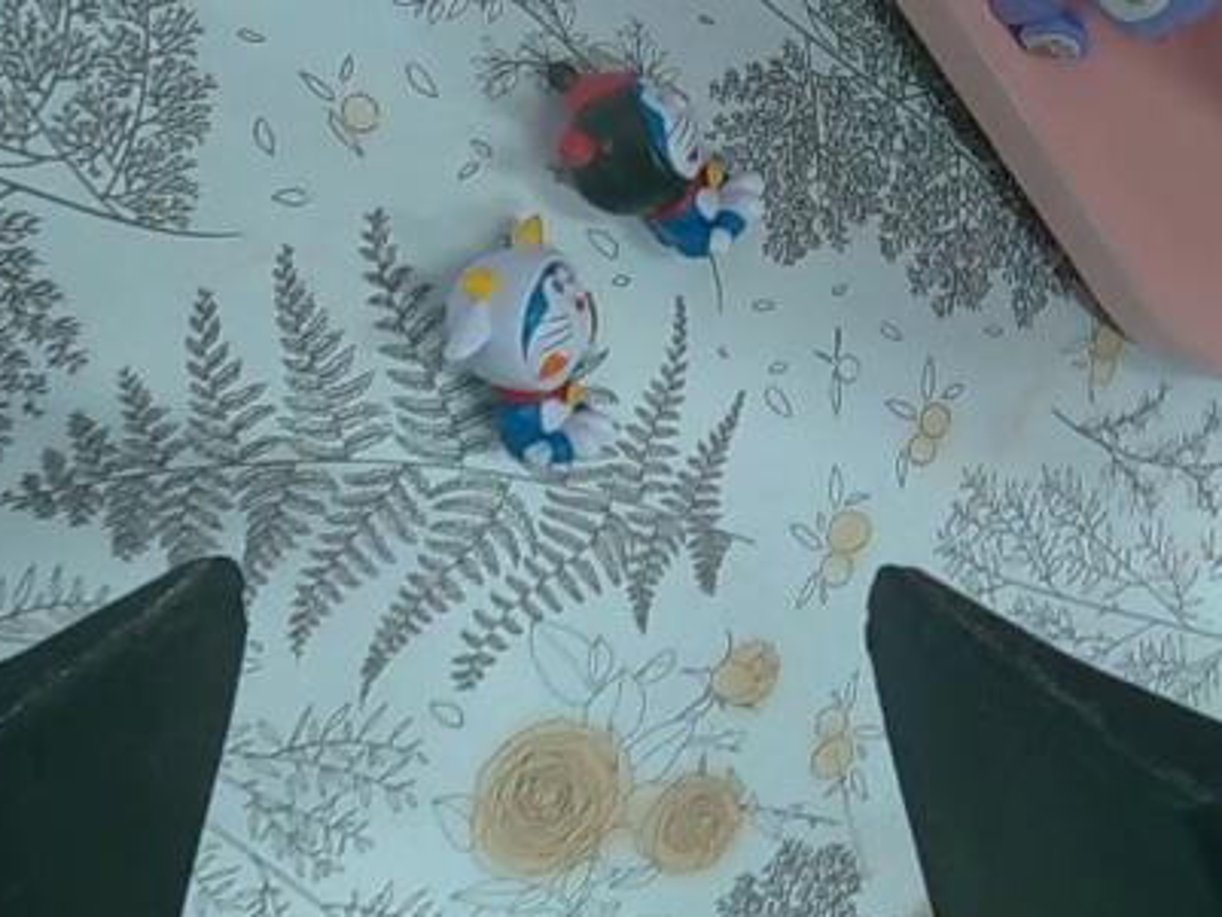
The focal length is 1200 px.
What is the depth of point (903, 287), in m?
0.293
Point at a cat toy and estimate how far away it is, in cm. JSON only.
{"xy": [522, 324], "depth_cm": 22.5}
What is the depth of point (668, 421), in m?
0.274
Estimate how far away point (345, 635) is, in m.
0.252
